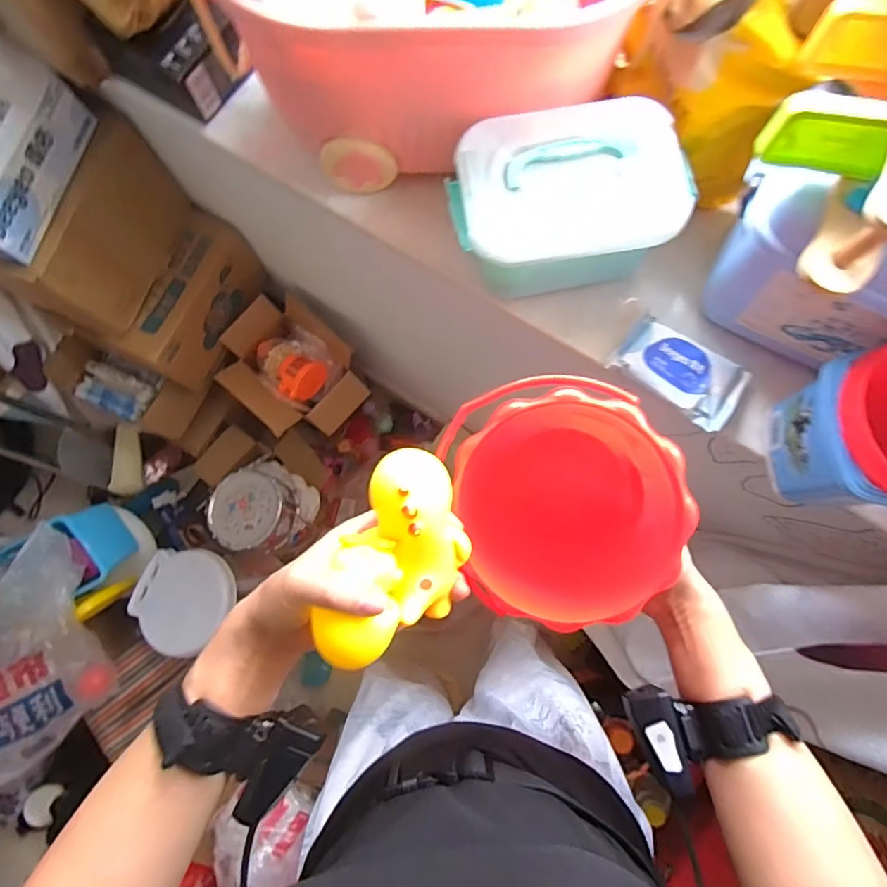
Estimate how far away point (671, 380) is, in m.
0.528
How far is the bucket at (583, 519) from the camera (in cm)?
38.4
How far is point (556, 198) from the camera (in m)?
0.464
